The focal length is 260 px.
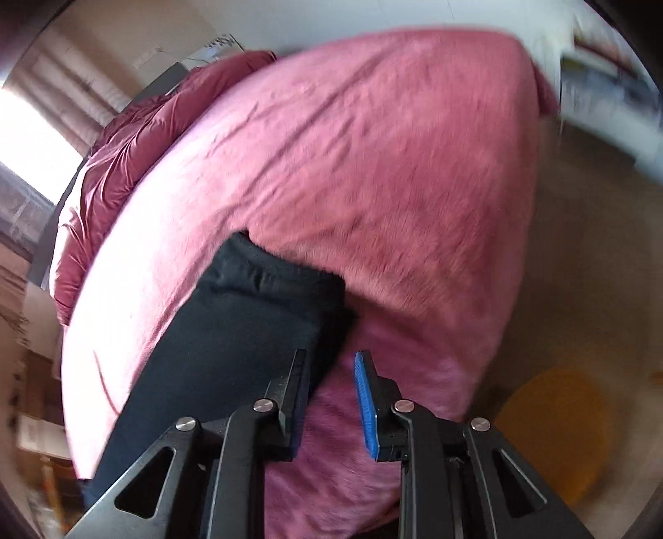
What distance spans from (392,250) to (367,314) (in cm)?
4.5

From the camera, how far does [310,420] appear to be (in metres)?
0.135

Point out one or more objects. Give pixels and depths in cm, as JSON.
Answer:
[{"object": "bedcover", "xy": [373, 165], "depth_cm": 20.1}, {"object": "pants", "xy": [248, 314], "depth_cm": 16.3}]

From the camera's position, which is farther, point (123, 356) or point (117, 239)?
point (117, 239)

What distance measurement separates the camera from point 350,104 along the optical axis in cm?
26.9

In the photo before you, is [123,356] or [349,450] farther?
[123,356]

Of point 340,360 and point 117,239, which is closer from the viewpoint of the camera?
point 340,360

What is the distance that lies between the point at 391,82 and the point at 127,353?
1.699 feet

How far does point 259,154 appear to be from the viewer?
0.298 metres

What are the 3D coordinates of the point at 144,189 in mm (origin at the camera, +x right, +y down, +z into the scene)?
(-600, -325, 621)

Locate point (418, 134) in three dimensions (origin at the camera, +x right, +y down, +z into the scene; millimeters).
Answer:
(83, -145, 196)

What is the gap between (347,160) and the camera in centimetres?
21.8

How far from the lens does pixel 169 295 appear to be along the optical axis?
253mm

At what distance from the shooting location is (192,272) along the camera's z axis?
9.80 inches

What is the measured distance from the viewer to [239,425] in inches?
2.62

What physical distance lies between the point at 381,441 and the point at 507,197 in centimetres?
17.7

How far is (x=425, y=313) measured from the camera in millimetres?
136

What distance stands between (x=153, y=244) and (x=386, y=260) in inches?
14.75
